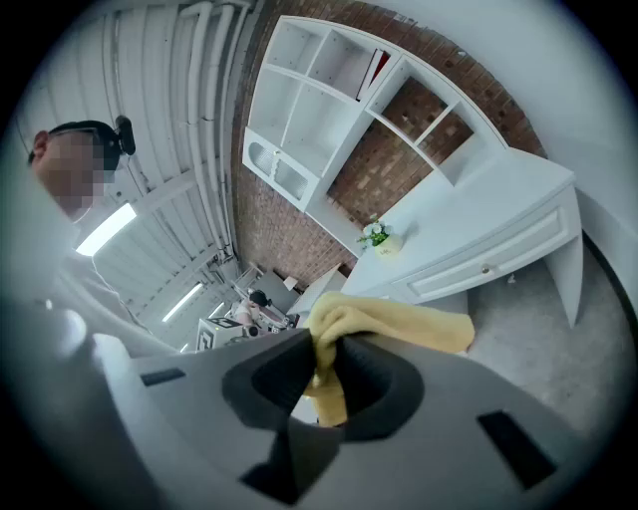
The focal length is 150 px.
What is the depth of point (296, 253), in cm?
211.2
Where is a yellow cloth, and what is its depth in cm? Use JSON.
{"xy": [337, 314], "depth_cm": 10.1}
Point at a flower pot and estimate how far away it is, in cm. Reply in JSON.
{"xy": [391, 247], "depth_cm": 61.0}
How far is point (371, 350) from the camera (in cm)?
6.9
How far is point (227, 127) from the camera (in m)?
1.18
